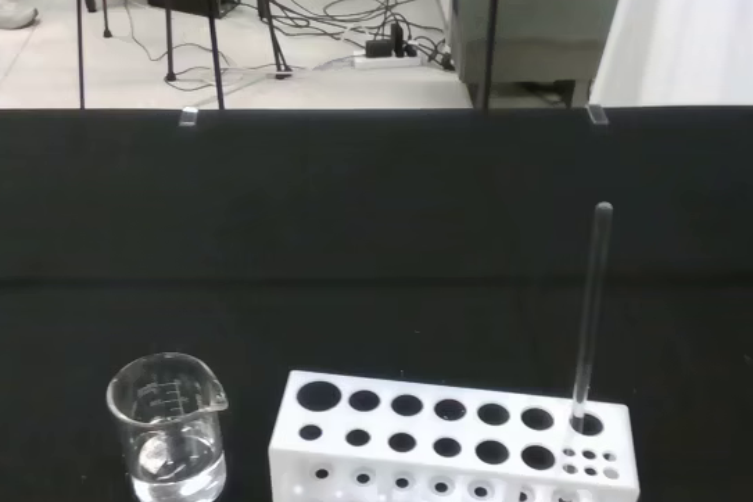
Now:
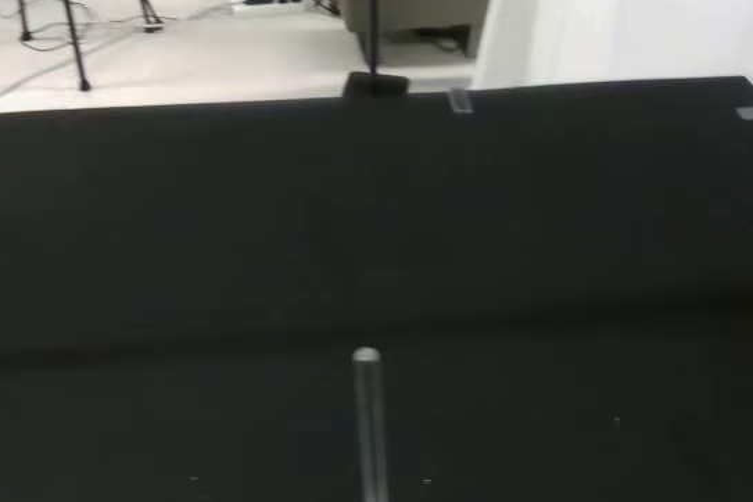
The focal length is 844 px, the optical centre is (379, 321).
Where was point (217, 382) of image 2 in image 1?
[413, 308]
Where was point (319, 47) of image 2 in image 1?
[433, 97]
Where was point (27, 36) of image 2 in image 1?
[171, 77]
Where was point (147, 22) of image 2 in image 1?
[278, 70]
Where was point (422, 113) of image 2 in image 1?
[568, 123]
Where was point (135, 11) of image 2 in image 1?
[267, 60]
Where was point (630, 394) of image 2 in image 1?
out of view
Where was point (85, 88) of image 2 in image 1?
hidden
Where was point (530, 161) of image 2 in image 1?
[664, 163]
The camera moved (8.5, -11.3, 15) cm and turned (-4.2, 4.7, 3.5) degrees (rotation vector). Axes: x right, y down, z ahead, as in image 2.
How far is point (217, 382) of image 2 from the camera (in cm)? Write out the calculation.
Same point in image 1: (413, 308)
Lens distortion: small
Without the rotation = (413, 308) rotated by (4.2, -4.7, -3.5) degrees = (341, 246)
Disparity in y = 246 - 382 = -136 px
Pixels from centre = 246 - 321 = -75 px
Depth = (focal length * move down - pixels from centre * move ahead) / disparity = (844 * (-11.3) - (-75) * 15) / (-136) = (-9537.2 - (-1125)) / (-136) = -8412.2 / (-136) = 61.9 cm
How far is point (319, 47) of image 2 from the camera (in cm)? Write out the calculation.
Same point in image 1: (433, 97)
Lens distortion: small
Without the rotation = (433, 97) rotated by (4.2, -4.7, -3.5) degrees = (348, 29)
Disparity in x = 348 - 319 = 29 px
Pixels from centre = 348 - 379 = -31 px
Depth = (focal length * move right - pixels from centre * move ahead) / disparity = (844 * 8.5 - (-31) * 15) / 29 = (7174 - (-465)) / 29 = 7639 / 29 = 263.4 cm
